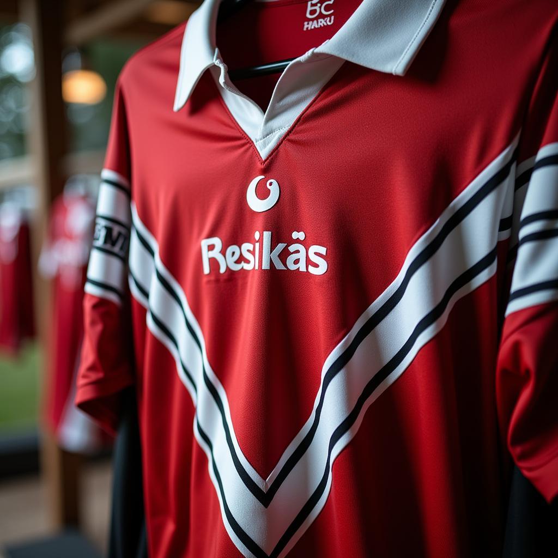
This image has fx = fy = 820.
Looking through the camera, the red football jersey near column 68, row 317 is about 2.1 m away.
